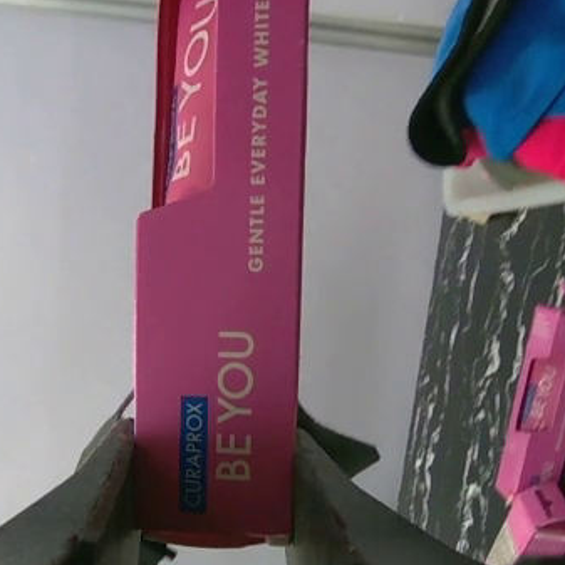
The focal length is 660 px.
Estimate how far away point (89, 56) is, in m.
0.91
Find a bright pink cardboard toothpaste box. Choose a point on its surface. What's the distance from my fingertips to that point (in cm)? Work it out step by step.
Where the fingertips would meet: pixel (216, 433), depth ≈ 14.9 cm
Bright pink cardboard toothpaste box: pixel (220, 235), depth ≈ 12.2 cm
Ahead = object depth − fingertip depth = 12.2 − 14.9 = -2.7 cm
Right of the fingertips ≈ 0.1 cm
Down from the fingertips ≈ -4.0 cm
Distance = √(ahead² + right² + down²) = √((-2.7)² + 0.1² + (-4.0)²) = 4.8 cm
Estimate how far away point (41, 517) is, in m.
0.09
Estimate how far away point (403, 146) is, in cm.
92.6
